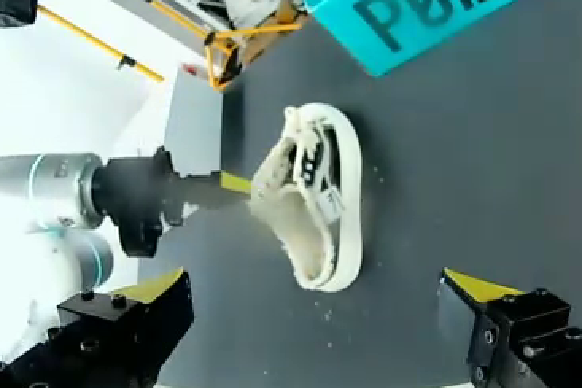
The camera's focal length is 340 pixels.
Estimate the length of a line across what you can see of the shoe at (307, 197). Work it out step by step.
Real size ≈ 12.9 cm
Edges: (252, 197), (360, 197)
Apparent size = 360 - 252 = 108 px
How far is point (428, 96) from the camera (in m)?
0.413
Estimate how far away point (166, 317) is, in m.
0.090
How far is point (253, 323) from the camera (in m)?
0.457
